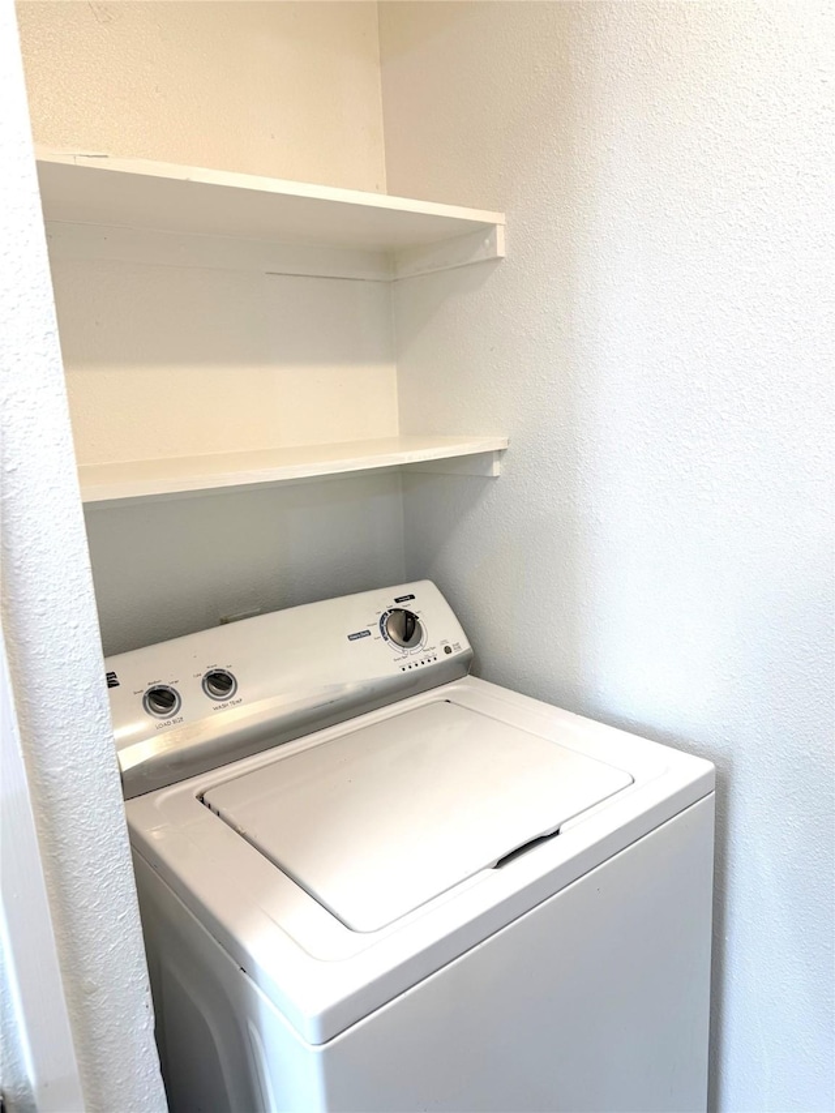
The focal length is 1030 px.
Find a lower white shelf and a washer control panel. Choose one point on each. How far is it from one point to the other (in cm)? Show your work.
Lower white shelf: pixel (282, 467), depth ≈ 160.6 cm
Washer control panel: pixel (275, 677), depth ≈ 173.4 cm
Offset in the image plane ≈ 34.3 cm
Depth offset = 173.4 − 160.6 = 12.8 cm
Straight-line distance = √(offset in the image plane² + depth offset²) = √(34.3² + 12.8²) = 36.6 cm
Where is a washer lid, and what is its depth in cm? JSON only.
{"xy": [407, 807], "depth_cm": 149.3}
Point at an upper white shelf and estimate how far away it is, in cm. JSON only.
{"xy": [265, 209], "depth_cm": 163.7}
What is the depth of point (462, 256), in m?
1.89
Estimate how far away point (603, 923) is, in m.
1.44
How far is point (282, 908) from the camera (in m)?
1.31
